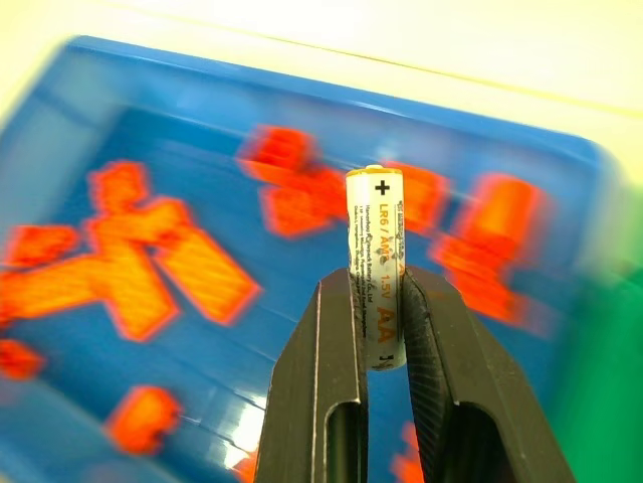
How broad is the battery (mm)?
12
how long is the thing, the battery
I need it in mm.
46
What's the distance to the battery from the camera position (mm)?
88
